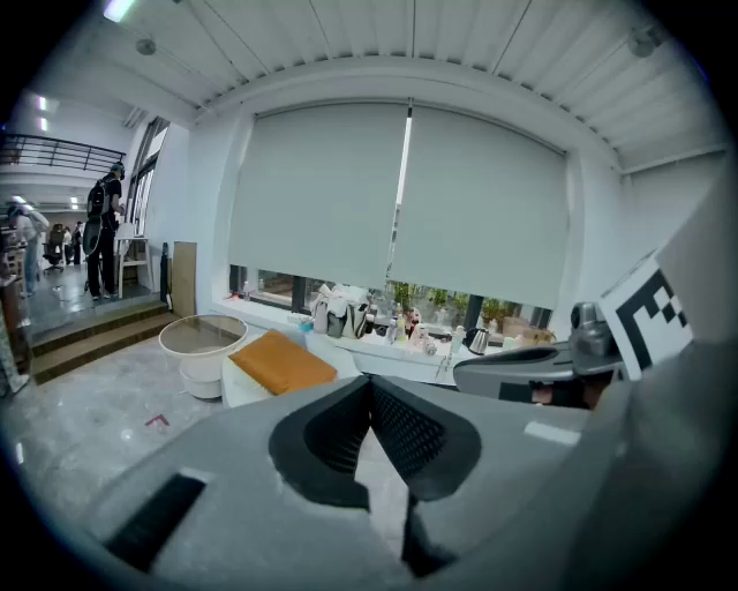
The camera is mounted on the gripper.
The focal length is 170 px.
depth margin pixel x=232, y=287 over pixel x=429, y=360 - 0.44 m
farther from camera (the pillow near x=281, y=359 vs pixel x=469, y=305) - pixel x=469, y=305
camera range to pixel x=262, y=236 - 1.50 m
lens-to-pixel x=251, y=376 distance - 0.74 m
